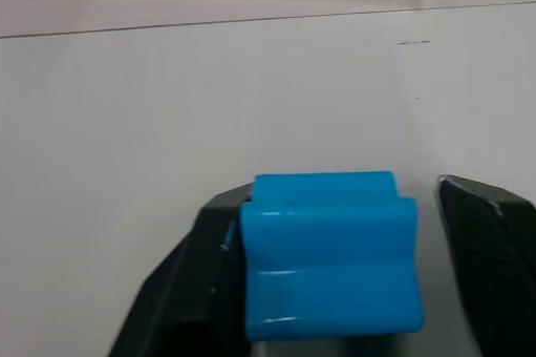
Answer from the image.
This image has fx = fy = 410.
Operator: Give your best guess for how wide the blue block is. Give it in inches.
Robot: 1.2 in
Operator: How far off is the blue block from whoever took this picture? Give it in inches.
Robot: 2.9 in
